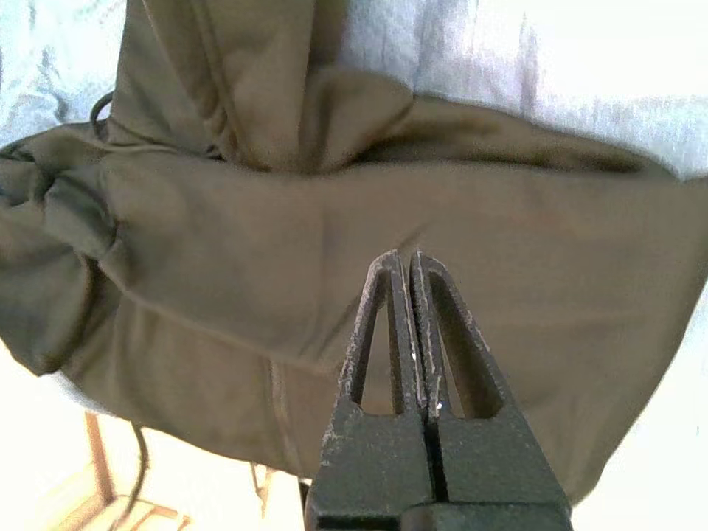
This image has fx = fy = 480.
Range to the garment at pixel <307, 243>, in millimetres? 378 mm
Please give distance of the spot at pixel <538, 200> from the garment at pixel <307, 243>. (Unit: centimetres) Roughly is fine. 18 cm
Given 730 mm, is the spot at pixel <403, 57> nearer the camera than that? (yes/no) Yes
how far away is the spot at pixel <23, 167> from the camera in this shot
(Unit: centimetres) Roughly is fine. 47 cm
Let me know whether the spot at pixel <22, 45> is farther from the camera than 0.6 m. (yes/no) No
